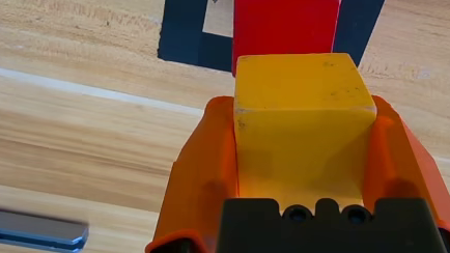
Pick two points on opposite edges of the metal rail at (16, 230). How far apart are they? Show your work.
Actual size ~ 2.2 cm
Opposite edges: (14, 245), (19, 211)
Size in the image = sqrt((19 - 14)**2 + (245 - 211)**2) = 34 px
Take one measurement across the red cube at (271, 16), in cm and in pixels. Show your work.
Actual size ~ 3.9 cm
Opposite edges: (233, 15), (338, 18)
Size in the image = sqrt((338 - 233)**2 + (18 - 15)**2) = 105 px
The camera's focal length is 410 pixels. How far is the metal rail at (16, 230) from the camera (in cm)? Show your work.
Depth = focal length * actual size / size in the image = 410 * 2.2 / 34 = 26.5 cm
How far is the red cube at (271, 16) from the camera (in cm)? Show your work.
Depth = focal length * actual size / size in the image = 410 * 3.9 / 105 = 15.2 cm
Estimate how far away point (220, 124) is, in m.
0.126
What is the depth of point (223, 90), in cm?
22.1
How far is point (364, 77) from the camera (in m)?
0.216
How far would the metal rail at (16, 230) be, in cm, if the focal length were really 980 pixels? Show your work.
Depth = focal length * actual size / size in the image = 980 * 2.2 / 34 = 63.4 cm
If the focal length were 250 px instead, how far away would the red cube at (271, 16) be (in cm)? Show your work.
Depth = focal length * actual size / size in the image = 250 * 3.9 / 105 = 9.3 cm
